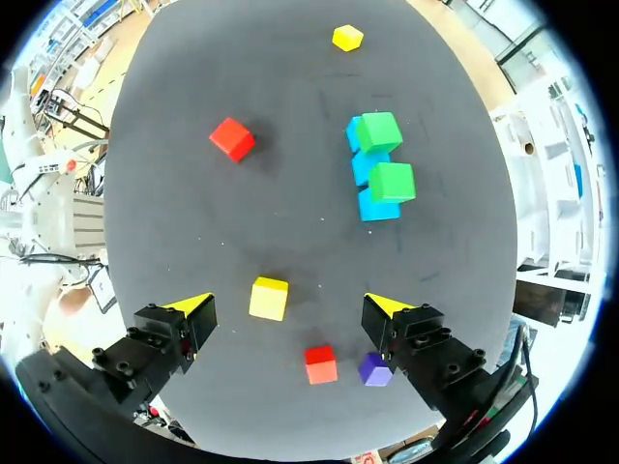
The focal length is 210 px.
The blue cubes at (372, 205) is at a depth of 17.3 centimetres.
From the lens, the spot at pixel (334, 163) is about 20.4 centimetres away.
From where the picture was taken, the spot at pixel (203, 106) is about 20.4 centimetres away.
From the viewpoint of this photo, the spot at pixel (286, 400) is 19.7 centimetres away.
The camera sees the spot at pixel (437, 122) at a depth of 20.7 centimetres.
From the viewpoint of this photo, the spot at pixel (464, 254) is 20.4 centimetres away.
Along the camera's viewing axis, the spot at pixel (264, 54) is 20.6 centimetres out.
Seen from the camera, the spot at pixel (271, 77) lies at a depth of 20.6 centimetres.
